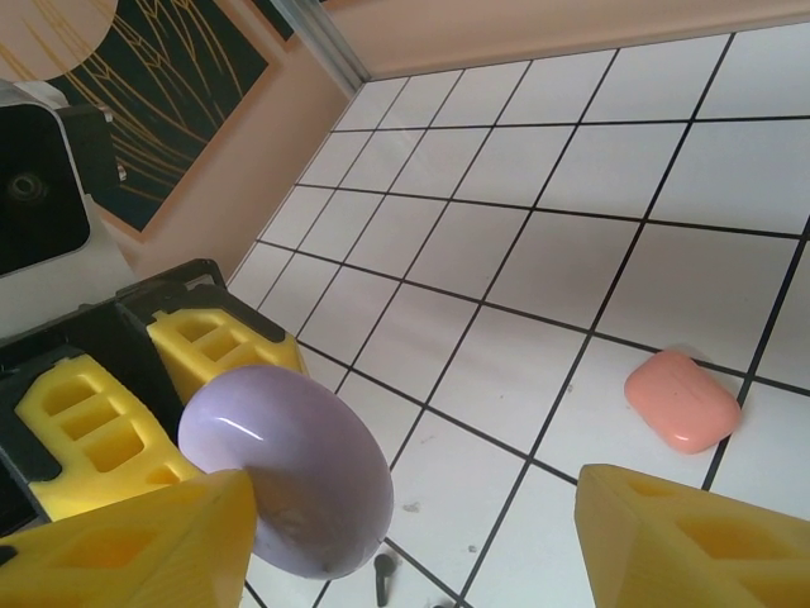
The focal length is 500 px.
> Starting at the middle of the photo, does the path to the salmon-pink case at (x=682, y=399) head away from or towards the left border?
[1] away from
[2] towards
1
> If the robot shifts sideways to the camera's right, does it go away from or toward the salmon-pink case at (x=682, y=399)?
[1] away from
[2] toward
2
